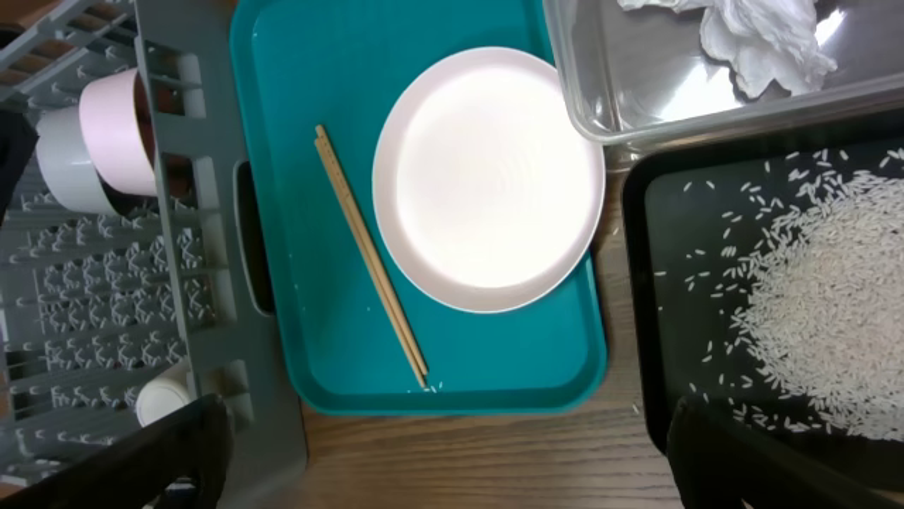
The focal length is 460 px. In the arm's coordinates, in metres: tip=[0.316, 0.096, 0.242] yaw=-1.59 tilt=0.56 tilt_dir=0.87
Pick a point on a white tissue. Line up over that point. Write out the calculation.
White tissue: at (749, 36)
Going straight down, the gripper lands at: (606, 275)
Error right in the picture: about 0.071 m
Error up in the picture: about 0.135 m
Picture right, in the arm's axes = (cos(yaw), sin(yaw)) = (cos(-1.59), sin(-1.59)) = (-0.019, -1.000)
Picture up, in the arm's axes = (-sin(yaw), cos(yaw)) = (1.000, -0.019)
Move = error right * picture right + error up * picture up = 0.071 * (-0.019, -1.000) + 0.135 * (1.000, -0.019) = (0.134, -0.074) m
Goal = tip + move = (0.316, 0.096) + (0.134, -0.074) = (0.450, 0.022) m
Length of the move = sqrt(0.134^2 + (-0.074)^2) = 0.153 m
Lined up to begin with (within 0.02 m)? 0.153 >= 0.02, so no
